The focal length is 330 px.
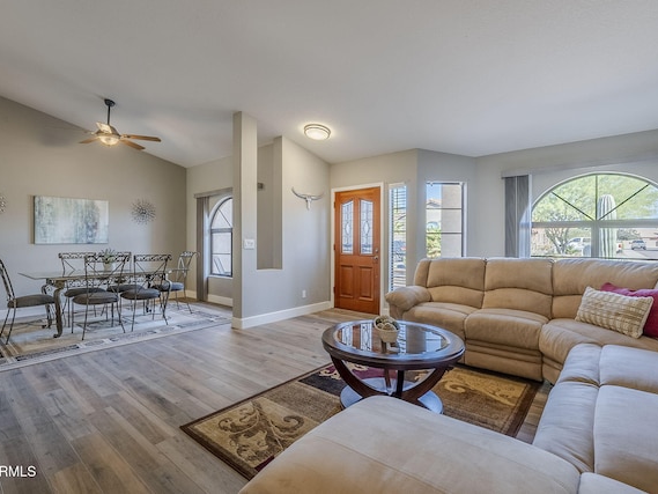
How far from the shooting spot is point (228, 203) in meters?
6.50

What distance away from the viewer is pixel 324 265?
5691 millimetres

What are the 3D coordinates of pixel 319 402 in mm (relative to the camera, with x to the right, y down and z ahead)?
(-69, 1108, 2370)

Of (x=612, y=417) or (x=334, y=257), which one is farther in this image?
(x=334, y=257)

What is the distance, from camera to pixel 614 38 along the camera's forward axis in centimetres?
259

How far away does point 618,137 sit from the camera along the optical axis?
13.4ft

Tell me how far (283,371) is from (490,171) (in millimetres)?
4168

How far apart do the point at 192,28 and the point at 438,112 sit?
2722mm

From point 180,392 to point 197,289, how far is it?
173 inches

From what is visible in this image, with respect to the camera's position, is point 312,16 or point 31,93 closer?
point 312,16

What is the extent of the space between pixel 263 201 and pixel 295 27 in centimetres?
301

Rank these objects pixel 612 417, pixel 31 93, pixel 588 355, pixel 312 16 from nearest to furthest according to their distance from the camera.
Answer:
pixel 612 417 < pixel 588 355 < pixel 312 16 < pixel 31 93

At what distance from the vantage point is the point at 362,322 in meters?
2.78

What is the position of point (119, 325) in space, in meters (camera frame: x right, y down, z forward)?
(-2.87, 1.08, 4.49)

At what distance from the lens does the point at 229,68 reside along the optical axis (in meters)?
3.46

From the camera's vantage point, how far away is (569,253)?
4.54 m

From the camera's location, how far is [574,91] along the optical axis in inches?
130

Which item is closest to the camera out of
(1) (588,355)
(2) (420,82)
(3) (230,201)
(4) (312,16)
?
(1) (588,355)

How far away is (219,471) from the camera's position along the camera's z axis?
5.47 feet

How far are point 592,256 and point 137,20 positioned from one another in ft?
18.9

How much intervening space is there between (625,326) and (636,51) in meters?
2.18

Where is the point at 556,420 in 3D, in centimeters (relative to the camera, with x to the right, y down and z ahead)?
(92, 71, 137)

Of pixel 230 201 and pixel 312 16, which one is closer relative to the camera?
pixel 312 16
